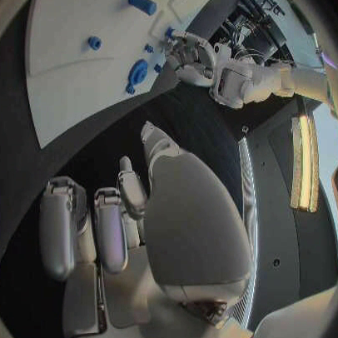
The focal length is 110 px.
the gear at [137, 71] distance from viewpoint:
9.1in
the surface at [101, 83] depth value:
6.5in
the surface at [134, 81] camera range:
9.8in
the surface at [62, 120] depth estimate:
5.1in
the surface at [98, 67] camera depth:
5.3in
depth to the surface at [114, 80]:
7.7in
